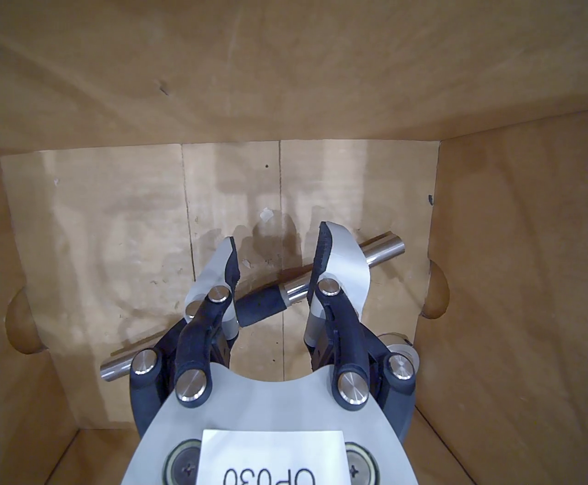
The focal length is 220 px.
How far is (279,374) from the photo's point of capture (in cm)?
59.2

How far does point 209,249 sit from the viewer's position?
1.659ft

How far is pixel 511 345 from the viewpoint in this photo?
36.2 cm

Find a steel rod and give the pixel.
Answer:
[384, 246]

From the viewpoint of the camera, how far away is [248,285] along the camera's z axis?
0.529 m

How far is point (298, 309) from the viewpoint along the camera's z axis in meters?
0.563

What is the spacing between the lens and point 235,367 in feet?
1.869
